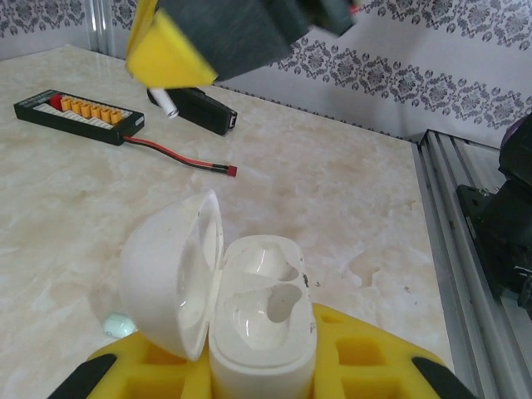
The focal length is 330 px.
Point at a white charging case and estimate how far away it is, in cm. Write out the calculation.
Pixel: (185, 290)
Edges: (139, 226), (314, 363)
Apparent size = sqrt((314 - 139)^2 + (363 - 226)^2) = 222 px
Physical size: about 4.2 cm
Distance = focal length * physical size / apparent size = 330 * 4.2 / 222 = 6.2 cm
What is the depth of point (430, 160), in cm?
56.0
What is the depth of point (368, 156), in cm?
50.5
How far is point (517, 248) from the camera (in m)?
0.362
